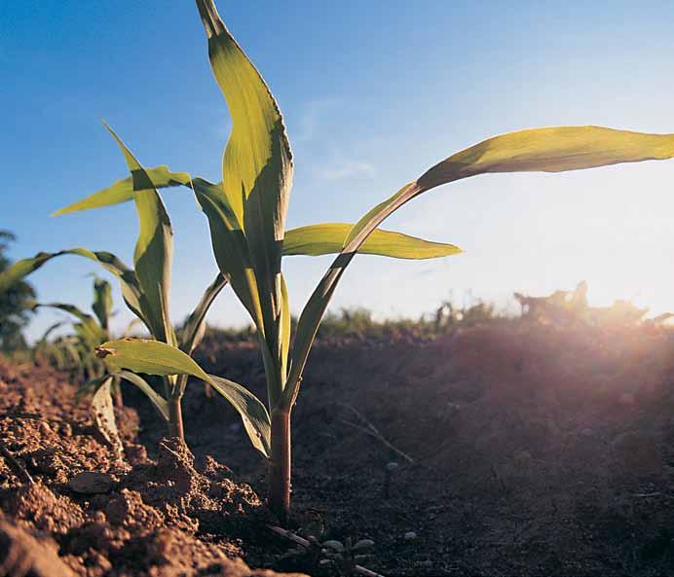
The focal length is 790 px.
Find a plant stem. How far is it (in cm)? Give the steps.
Pixel: (280, 465)
Edges: (280, 410), (281, 522)
Span in the image = √((281 − 280)² + (522 − 410)²) = 112 px
True span ≈ 5.7 cm
Depth = focal length × true span / span in the image = 790 × 5.7 / 112 = 40.2 cm
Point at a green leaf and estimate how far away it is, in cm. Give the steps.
Pixel: (152, 249)
Edges: (109, 126), (168, 342)
Span in the image = √((168 − 109)² + (342 − 126)²) = 224 px
True span ≈ 13.6 cm
Depth = focal length × true span / span in the image = 790 × 13.6 / 224 = 48.0 cm
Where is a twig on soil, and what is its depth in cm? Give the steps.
Pixel: (373, 432)
Edges: (340, 404), (413, 463)
Span in the image = √((413 − 340)² + (463 − 404)²) = 94 px
True span ≈ 7.0 cm
Depth = focal length × true span / span in the image = 790 × 7.0 / 94 = 58.8 cm
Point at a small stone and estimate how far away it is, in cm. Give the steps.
Pixel: (91, 483)
Edges: (68, 484), (114, 483)
Span in the image = √((114 − 68)² + (484 − 483)²) = 46 px
True span ≈ 2.2 cm
Depth = focal length × true span / span in the image = 790 × 2.2 / 46 = 37.8 cm
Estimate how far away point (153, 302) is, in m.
0.479
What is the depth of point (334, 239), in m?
0.433
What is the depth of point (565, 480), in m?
0.448
